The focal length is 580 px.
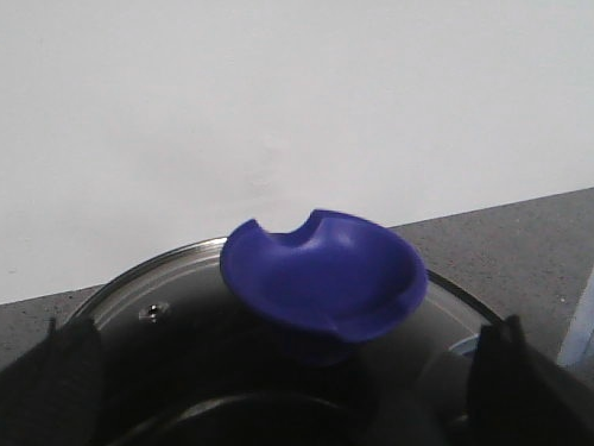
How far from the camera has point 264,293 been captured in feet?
0.555

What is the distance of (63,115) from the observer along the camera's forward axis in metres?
0.389

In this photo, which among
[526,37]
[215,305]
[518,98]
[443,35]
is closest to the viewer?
[215,305]

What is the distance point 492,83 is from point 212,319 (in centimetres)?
43.0

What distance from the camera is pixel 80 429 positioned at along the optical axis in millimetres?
94

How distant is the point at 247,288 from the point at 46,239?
12.19 inches

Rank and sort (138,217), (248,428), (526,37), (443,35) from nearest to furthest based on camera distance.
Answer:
(248,428), (138,217), (443,35), (526,37)

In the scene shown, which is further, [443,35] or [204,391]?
[443,35]

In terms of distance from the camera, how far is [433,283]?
9.95 inches

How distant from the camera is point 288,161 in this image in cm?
49.3

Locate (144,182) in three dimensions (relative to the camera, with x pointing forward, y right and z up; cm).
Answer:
(44.2, -11.6, 3.1)

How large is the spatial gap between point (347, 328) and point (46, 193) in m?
0.317

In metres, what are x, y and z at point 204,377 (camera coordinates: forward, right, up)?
(0.207, -0.032, -0.054)

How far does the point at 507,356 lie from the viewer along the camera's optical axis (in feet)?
0.299

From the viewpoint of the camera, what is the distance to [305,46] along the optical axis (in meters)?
0.447

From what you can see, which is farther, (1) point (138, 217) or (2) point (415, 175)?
(2) point (415, 175)

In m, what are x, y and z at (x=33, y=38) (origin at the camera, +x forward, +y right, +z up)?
(0.358, -0.164, 0.115)

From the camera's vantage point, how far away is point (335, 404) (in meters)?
0.196

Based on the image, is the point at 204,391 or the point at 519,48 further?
the point at 519,48

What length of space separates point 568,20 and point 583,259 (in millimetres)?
228

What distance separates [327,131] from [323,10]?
10.1 cm

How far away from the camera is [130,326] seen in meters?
0.212
